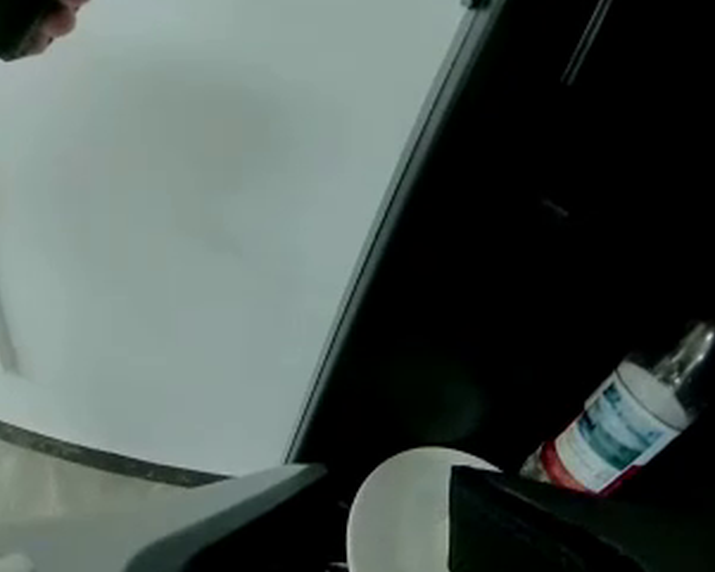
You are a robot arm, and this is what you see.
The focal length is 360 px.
<question>Please report the distance between the lens and the spot at pixel (271, 155).</question>
<answer>41.2 cm</answer>
<question>Depth ordering question: the spot at pixel (67, 369) in front of the spot at pixel (262, 3) relative to the camera?</question>
<answer>no</answer>
<question>What's the distance from my viewpoint to the spot at pixel (305, 150)?</question>
<answer>41.2 cm</answer>
